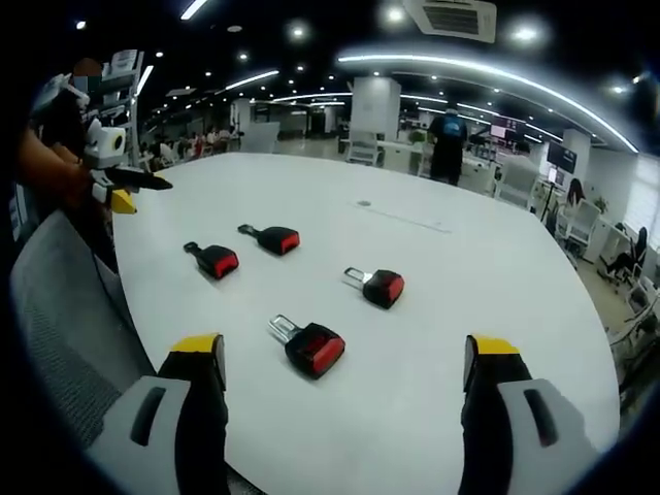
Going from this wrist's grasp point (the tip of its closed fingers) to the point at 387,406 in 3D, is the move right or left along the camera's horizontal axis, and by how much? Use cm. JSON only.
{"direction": "right", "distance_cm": 4.3}

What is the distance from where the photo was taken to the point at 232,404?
14.8cm

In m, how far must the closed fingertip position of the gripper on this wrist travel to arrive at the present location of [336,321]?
0.135

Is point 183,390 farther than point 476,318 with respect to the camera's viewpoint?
No

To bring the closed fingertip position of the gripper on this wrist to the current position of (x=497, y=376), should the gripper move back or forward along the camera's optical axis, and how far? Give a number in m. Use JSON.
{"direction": "back", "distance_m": 0.082}

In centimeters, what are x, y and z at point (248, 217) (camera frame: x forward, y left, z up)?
(51.5, 22.3, 6.8)

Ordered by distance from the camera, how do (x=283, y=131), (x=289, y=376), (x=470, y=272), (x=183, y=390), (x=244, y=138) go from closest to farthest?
(x=183, y=390) → (x=289, y=376) → (x=470, y=272) → (x=244, y=138) → (x=283, y=131)

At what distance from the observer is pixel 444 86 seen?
4.141 m

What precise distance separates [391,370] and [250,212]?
0.496m

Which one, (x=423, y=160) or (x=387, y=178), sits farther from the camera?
(x=423, y=160)

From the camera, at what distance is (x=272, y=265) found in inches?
13.80

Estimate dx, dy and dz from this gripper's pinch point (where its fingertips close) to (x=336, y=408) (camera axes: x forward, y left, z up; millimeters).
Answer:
(33, 4, -90)

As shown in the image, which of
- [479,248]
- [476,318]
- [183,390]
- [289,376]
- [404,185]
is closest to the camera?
[183,390]

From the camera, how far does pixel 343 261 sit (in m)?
0.369

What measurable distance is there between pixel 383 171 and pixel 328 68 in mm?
5314

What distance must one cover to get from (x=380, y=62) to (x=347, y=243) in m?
5.657

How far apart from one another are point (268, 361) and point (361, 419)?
11.2 centimetres

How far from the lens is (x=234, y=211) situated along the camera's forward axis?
0.546 meters

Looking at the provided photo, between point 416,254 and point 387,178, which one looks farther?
point 387,178

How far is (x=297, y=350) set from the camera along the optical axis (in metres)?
0.191

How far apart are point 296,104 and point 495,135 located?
535.2cm

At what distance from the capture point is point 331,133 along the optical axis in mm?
5539

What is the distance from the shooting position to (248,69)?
4064 mm

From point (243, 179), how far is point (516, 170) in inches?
108.15

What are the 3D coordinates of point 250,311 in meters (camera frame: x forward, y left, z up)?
(0.259, 0.113, -0.088)

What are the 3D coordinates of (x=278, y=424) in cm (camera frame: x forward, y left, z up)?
(13.9, 5.2, -16.1)

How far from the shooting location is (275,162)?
1231 mm
